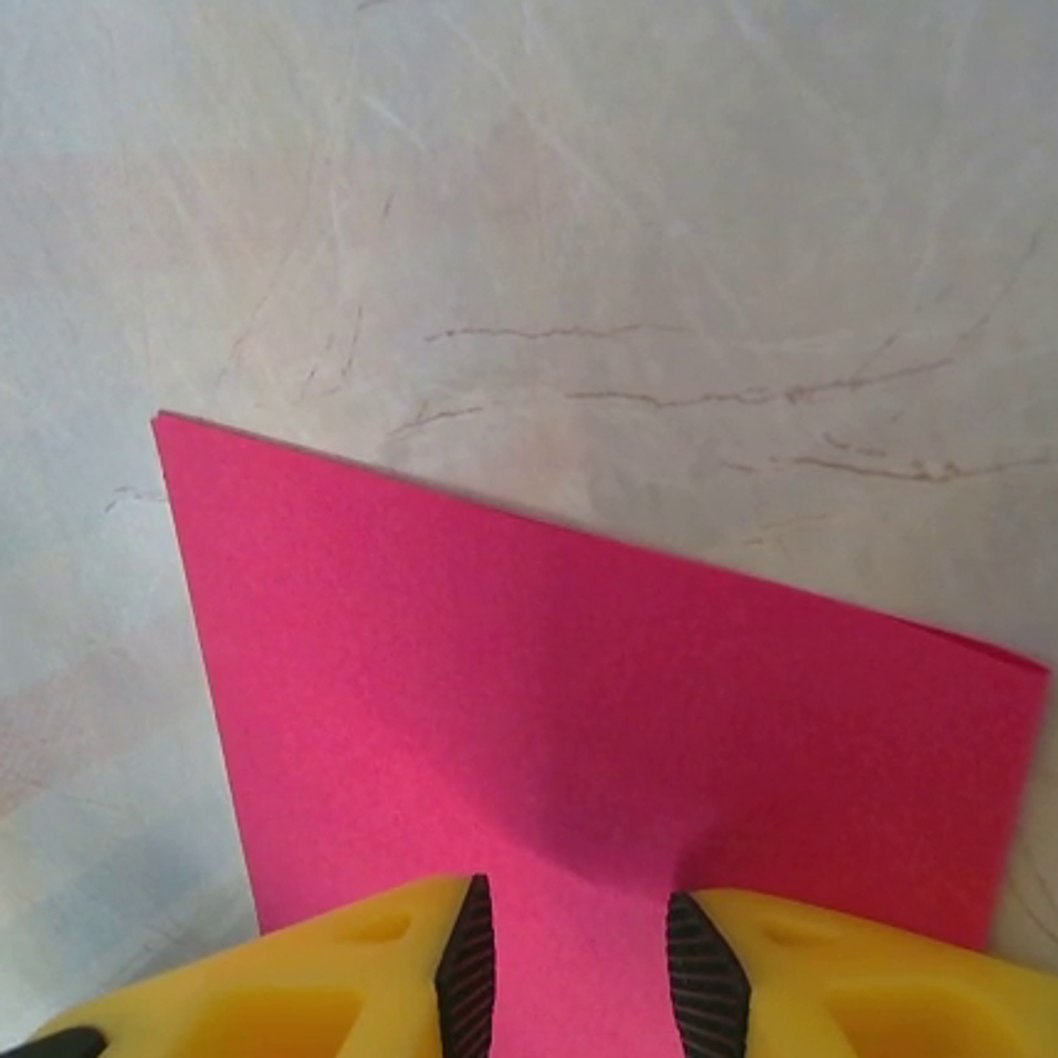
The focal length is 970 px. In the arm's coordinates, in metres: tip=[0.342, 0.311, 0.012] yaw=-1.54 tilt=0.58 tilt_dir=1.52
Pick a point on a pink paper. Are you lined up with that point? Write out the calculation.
Pink paper: at (604, 725)
Where the gripper would land: (612, 902)
Offset right in the picture: about 0.000 m
Offset up in the picture: about 0.021 m
Picture right, in the arm's axes = (cos(yaw), sin(yaw)) = (cos(-1.54), sin(-1.54)) = (0.031, -1.000)
Picture up, in the arm's axes = (-sin(yaw), cos(yaw)) = (1.000, 0.031)
Move = offset right * picture right + offset up * picture up = 0.000 * (0.031, -1.000) + 0.021 * (1.000, 0.031) = (0.021, 0.001) m
New position = tip + move = (0.342, 0.311) + (0.021, 0.001) = (0.363, 0.312) m
Length of the move = sqrt(0.021^2 + 0.001^2) = 0.021 m
Lined up (within 0.02 m)? 0.021 >= 0.02, so no
